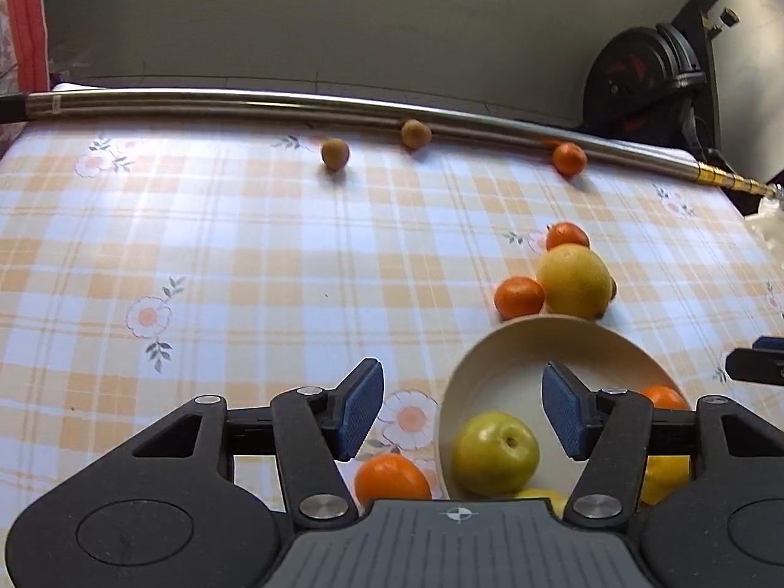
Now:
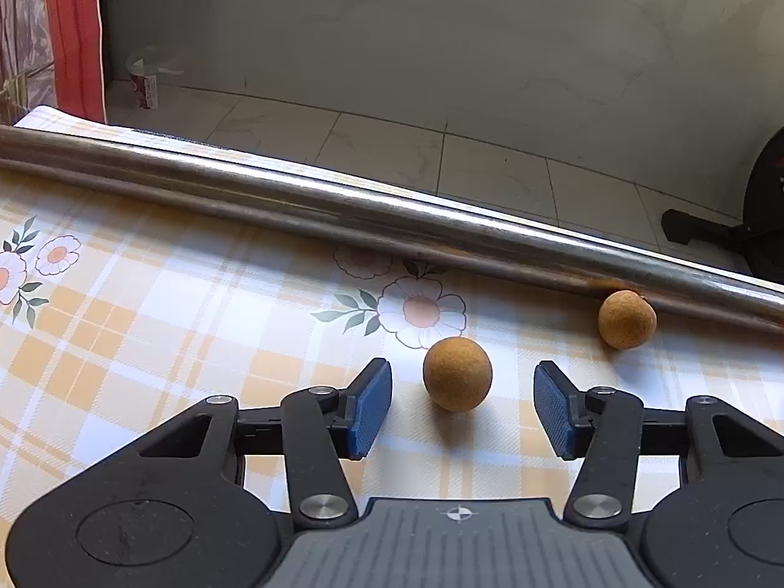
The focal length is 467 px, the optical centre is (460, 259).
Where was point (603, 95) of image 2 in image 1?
[448, 32]
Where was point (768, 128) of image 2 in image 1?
[600, 42]
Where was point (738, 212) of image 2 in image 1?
[578, 114]
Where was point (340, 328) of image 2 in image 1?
[282, 148]
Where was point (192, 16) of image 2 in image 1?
[95, 13]
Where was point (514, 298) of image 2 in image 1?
[359, 132]
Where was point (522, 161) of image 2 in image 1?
[385, 95]
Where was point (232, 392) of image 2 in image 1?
[240, 174]
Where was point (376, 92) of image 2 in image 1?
[257, 55]
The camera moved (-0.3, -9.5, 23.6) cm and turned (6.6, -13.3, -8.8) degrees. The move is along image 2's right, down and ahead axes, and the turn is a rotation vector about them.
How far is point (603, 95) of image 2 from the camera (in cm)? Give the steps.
Same point in image 1: (448, 32)
Lens distortion: too large to triangulate
Estimated depth ≈ 114.4 cm
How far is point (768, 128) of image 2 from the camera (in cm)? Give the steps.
Same point in image 1: (600, 42)
Lens distortion: too large to triangulate
Estimated depth ≈ 114.0 cm
